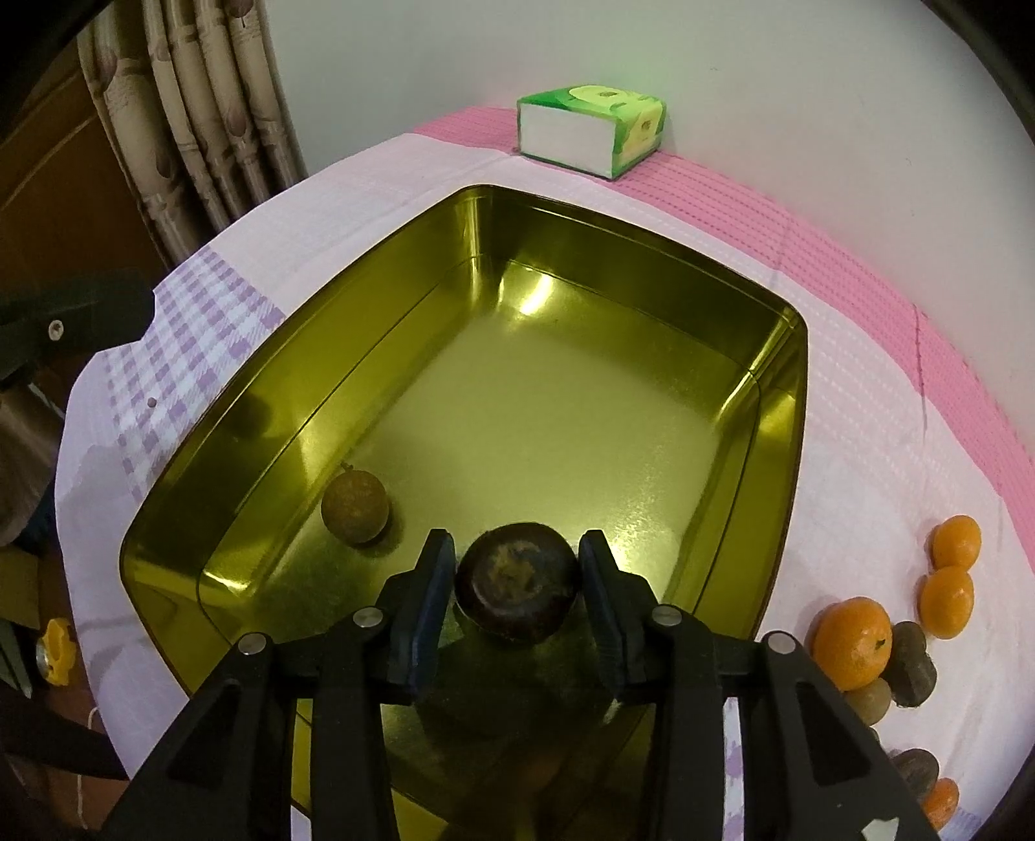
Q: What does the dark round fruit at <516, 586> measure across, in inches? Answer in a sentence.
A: The true width of the dark round fruit at <516, 586> is 1.3 in.
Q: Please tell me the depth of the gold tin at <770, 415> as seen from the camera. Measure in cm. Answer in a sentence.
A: The distance between the lens and the gold tin at <770, 415> is 13.7 cm.
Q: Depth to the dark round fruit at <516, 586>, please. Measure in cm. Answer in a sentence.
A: The camera is separated from the dark round fruit at <516, 586> by 10.2 cm.
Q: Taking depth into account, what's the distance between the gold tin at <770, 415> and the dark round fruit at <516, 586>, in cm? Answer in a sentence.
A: The distance of the gold tin at <770, 415> from the dark round fruit at <516, 586> is about 11.9 cm.
